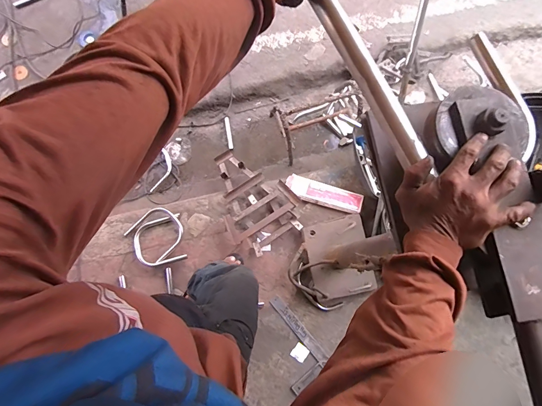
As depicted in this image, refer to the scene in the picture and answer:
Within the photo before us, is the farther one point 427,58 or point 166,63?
point 427,58

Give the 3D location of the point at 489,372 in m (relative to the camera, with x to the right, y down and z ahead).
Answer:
(0.891, 0.692, 1.309)

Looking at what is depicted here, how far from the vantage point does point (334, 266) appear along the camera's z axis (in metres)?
1.275

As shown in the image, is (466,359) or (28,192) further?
(466,359)

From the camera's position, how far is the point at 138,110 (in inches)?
9.27

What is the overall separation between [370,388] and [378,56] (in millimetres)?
1670

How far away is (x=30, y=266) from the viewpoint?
17.4cm

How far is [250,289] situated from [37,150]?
70.0 centimetres

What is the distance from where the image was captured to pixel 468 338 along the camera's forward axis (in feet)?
4.512

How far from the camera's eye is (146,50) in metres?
0.254

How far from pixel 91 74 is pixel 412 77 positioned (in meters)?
1.723

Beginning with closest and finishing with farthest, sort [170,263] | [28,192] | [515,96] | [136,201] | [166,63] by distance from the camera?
[28,192] → [166,63] → [515,96] → [170,263] → [136,201]

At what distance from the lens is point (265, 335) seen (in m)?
1.313

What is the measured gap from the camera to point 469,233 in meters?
0.390

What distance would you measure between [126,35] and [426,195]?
36.4cm

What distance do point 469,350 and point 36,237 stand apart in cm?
164.6

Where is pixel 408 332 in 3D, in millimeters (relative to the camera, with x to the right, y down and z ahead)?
(142, 134, 331)

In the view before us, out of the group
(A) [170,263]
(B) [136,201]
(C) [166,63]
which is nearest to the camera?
(C) [166,63]

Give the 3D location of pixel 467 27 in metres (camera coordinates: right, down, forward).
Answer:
(1.000, -0.897, 1.634)

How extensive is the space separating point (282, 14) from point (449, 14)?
85.5 centimetres

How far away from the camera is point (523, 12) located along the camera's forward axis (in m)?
1.636

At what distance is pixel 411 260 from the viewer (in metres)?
0.383

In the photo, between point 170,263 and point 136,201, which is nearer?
point 170,263
